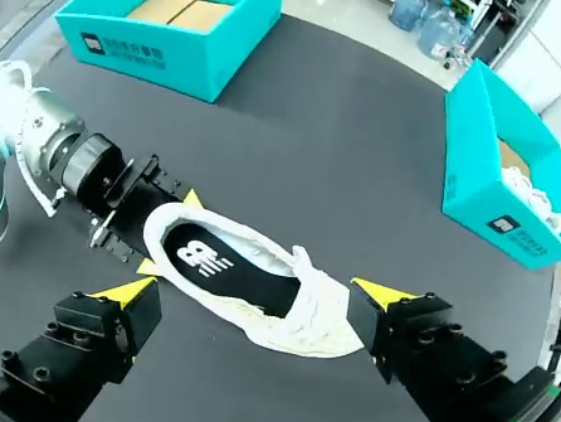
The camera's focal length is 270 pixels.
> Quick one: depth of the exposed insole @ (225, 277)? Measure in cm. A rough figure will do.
29 cm
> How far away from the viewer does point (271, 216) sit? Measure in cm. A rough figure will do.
35 cm
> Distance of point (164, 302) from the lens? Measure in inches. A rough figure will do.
12 in
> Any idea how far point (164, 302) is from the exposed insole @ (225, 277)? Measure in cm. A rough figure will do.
10 cm
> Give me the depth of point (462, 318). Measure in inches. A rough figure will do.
14 in
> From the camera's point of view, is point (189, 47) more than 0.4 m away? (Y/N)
N
